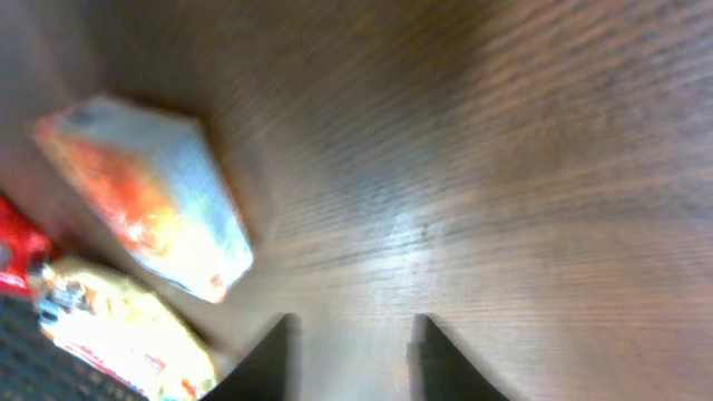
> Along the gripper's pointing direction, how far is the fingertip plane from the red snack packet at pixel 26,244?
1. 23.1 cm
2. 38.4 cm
1
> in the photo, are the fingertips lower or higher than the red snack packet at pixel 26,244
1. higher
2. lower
2
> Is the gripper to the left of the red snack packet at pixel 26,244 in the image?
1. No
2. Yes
1
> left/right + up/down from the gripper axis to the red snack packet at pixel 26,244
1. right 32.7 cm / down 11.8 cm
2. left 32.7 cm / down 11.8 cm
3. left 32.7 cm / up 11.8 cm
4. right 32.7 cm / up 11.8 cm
2
